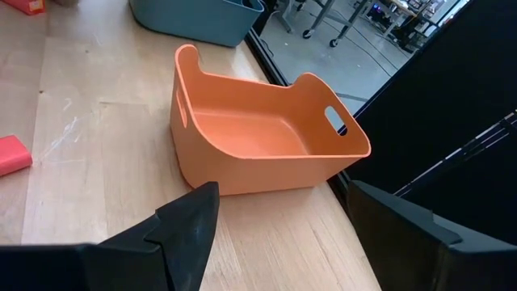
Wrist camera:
the orange bin located at x=258, y=137 side relative to gripper (left/right): left
gripper advance to level with the orange bin located at x=258, y=137: 21.8 cm
